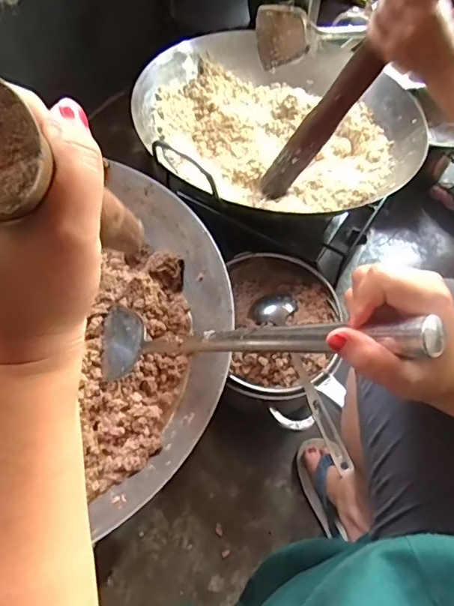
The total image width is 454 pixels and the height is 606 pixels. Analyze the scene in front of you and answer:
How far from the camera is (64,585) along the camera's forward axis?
8.95 inches

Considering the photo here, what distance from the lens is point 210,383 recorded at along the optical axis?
2.011ft

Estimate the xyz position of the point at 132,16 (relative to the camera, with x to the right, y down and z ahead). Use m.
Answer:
(-0.235, -0.714, 1.209)

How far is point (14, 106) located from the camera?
15.2 cm

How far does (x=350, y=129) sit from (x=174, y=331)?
23.11 inches

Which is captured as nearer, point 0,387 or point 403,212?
point 0,387

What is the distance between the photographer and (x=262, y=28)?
91.0 centimetres

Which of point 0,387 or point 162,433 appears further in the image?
point 162,433

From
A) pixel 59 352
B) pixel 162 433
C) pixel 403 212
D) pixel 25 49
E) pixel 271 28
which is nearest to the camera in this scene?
pixel 59 352

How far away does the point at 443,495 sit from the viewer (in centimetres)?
35.7

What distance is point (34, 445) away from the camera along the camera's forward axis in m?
0.214

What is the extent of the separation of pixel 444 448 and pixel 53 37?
3.715 feet

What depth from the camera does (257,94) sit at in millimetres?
1042

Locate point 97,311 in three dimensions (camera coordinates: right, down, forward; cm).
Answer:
(-18.0, 1.2, 67.4)

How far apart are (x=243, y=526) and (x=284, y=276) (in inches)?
16.87

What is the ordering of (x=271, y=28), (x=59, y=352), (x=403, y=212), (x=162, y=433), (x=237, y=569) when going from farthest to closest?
(x=403, y=212), (x=271, y=28), (x=237, y=569), (x=162, y=433), (x=59, y=352)

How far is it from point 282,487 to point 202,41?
0.885 m

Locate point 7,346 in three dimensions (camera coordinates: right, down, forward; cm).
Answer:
(-9.4, 1.8, 20.7)

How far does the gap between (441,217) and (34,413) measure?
3.721 feet

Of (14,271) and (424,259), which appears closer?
(14,271)

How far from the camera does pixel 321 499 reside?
0.769 m

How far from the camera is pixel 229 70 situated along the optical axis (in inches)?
40.31

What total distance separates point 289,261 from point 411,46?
40.0 cm
